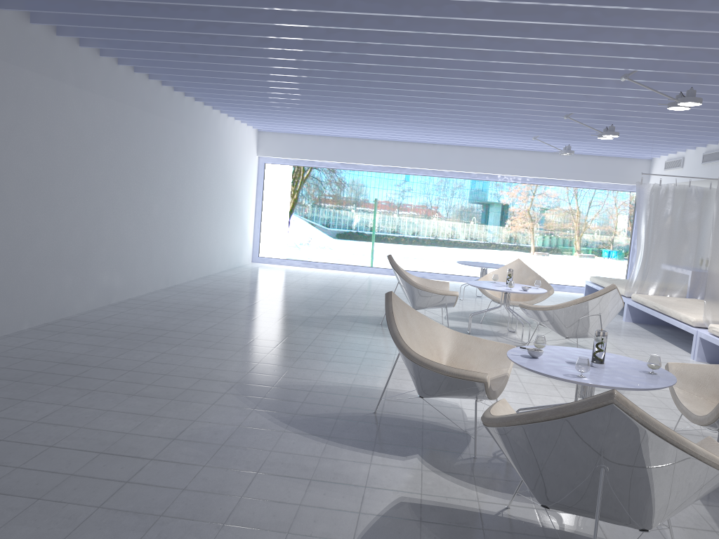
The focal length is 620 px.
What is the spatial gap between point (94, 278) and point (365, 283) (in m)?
4.80

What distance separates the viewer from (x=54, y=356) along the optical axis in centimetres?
446

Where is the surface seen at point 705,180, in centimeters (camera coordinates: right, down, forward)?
(484, -125, 871)

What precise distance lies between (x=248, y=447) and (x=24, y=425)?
3.77 ft

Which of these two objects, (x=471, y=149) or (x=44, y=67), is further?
(x=471, y=149)

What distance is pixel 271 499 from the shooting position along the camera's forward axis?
2607 millimetres

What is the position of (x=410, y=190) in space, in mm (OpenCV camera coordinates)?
(1067, -1656, 13055)

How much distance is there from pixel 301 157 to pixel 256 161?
86 centimetres

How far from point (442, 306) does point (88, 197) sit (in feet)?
11.9

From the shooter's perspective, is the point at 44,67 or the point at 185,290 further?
the point at 185,290

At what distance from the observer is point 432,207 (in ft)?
42.8

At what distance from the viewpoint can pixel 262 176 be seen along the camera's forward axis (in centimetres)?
1171

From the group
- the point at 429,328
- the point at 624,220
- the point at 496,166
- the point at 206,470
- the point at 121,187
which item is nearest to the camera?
the point at 206,470

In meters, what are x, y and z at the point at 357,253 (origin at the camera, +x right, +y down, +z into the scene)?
(-0.04, -0.34, 13.30)

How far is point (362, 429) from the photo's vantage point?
350 cm

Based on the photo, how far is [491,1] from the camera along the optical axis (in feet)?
11.5

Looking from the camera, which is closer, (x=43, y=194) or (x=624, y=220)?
(x=43, y=194)

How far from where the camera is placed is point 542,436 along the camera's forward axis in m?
2.08

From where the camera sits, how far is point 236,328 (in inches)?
232

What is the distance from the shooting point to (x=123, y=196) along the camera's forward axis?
21.8ft

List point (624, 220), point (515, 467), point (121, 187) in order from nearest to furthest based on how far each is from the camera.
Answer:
point (515, 467), point (121, 187), point (624, 220)

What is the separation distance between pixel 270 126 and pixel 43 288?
6.08 meters

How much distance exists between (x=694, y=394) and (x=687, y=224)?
5347mm
